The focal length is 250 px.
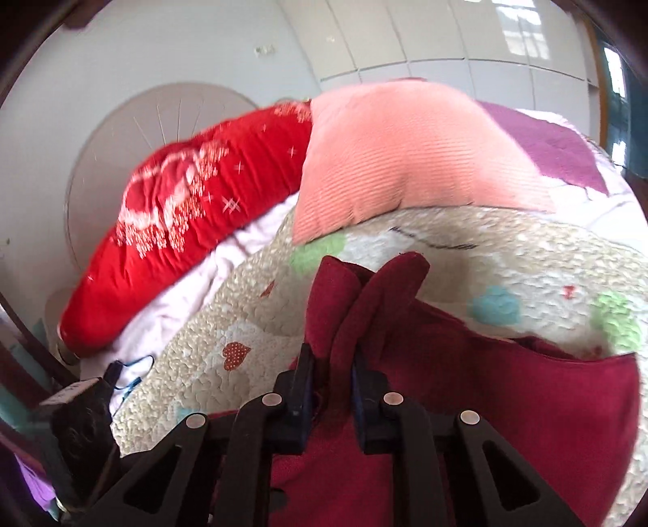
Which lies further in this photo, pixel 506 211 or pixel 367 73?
pixel 367 73

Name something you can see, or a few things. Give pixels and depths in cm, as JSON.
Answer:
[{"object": "dark red garment", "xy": [513, 399], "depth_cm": 13.6}, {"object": "quilt", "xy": [506, 260], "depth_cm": 24.2}, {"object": "red pillow", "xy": [194, 211], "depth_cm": 42.4}, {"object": "salmon ribbed cushion", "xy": [405, 151], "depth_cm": 27.4}]

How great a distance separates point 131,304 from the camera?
0.417m

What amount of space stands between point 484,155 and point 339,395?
33.0 cm

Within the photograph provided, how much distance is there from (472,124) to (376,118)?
0.140m

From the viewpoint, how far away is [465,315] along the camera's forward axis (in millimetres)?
225

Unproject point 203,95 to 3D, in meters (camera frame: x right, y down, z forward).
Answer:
(-0.735, -1.162, 1.037)

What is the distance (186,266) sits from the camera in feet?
1.526

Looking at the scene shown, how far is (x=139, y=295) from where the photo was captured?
41.9cm

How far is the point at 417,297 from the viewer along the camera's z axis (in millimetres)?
260

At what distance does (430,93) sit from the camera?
0.288 meters

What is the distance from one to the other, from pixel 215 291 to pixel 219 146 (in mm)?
332

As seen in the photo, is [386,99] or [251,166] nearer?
[386,99]

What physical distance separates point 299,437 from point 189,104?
5.420ft

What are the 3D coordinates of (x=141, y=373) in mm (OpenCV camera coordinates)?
(-333, 156, 344)

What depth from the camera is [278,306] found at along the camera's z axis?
0.336 meters

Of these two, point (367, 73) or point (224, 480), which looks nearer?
point (224, 480)

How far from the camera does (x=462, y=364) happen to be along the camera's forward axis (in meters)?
0.173
